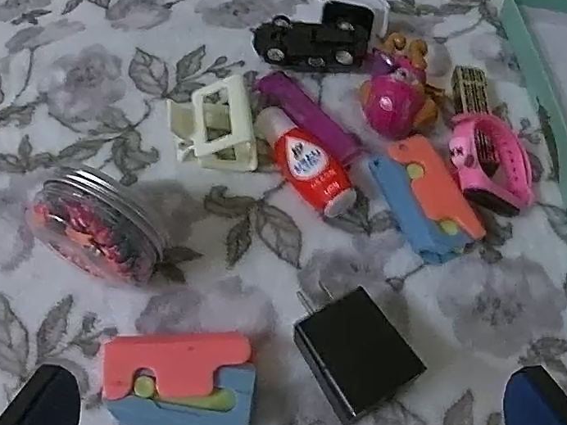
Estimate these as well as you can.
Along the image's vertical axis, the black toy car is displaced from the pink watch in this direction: up.
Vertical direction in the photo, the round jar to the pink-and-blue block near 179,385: down.
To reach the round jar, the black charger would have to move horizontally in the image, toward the left.
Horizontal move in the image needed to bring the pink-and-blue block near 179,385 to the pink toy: right.
